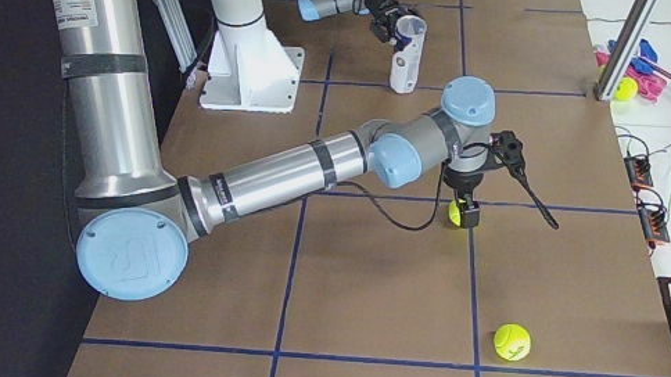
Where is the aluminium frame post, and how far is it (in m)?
(628, 42), 1.282 m
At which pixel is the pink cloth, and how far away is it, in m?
(652, 86), 1.602 m
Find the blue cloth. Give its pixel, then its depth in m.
(648, 53), 1.701 m
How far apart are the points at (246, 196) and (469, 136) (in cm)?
34.3
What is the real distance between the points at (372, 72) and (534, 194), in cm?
59.6
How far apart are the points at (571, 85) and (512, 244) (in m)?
0.593
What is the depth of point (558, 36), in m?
1.616
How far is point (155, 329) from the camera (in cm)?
105.1
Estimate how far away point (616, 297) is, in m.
1.094
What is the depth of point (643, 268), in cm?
113.3
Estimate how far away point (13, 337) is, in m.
0.972
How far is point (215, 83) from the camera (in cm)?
145.0
